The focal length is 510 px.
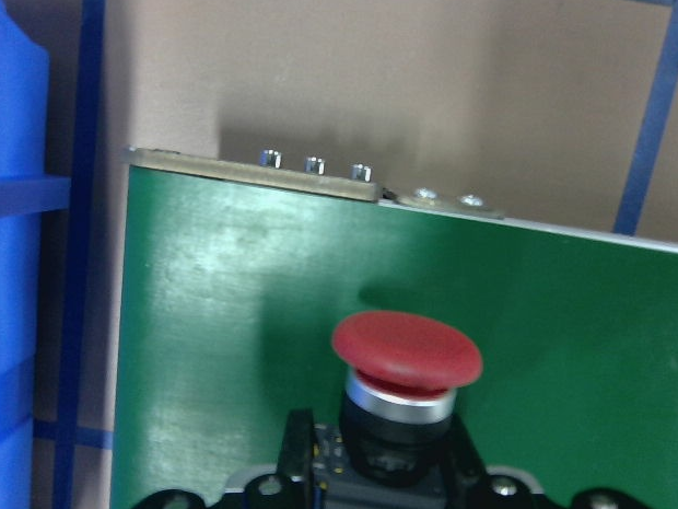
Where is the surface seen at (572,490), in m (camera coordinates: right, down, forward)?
(0.080, 0.081, 0.173)

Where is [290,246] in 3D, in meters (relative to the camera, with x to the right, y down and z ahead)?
(-0.015, -0.002, 0.159)

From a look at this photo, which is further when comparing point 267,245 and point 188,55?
point 188,55

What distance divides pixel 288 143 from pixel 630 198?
0.149 m

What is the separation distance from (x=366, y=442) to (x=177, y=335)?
0.072 metres

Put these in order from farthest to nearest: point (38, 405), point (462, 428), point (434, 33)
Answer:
1. point (38, 405)
2. point (434, 33)
3. point (462, 428)

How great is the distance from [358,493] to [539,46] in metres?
0.183

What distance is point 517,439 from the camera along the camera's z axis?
17.0cm

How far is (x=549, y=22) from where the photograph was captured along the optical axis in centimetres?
20.6

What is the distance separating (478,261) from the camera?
0.518ft

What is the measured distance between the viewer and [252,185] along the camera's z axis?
155 mm

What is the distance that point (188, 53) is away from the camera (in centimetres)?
21.3

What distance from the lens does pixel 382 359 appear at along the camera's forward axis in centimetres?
13.2

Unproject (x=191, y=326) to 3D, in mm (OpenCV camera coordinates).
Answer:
(-48, 23, 165)

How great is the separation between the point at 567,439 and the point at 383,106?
145 millimetres

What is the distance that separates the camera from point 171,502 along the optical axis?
103 millimetres

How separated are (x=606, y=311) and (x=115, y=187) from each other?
0.201m

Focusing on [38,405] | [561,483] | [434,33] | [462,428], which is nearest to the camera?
[462,428]

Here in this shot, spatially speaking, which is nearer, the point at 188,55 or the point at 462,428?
the point at 462,428

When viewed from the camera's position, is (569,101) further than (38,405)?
No

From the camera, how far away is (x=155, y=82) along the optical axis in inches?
8.51

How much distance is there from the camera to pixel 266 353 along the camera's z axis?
166mm

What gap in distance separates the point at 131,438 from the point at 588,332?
156mm
